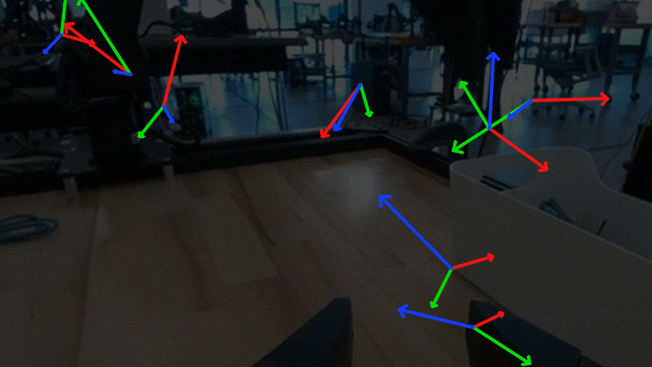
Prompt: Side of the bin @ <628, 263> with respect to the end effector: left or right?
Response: right

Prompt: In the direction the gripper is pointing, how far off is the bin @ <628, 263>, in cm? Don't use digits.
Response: ten centimetres

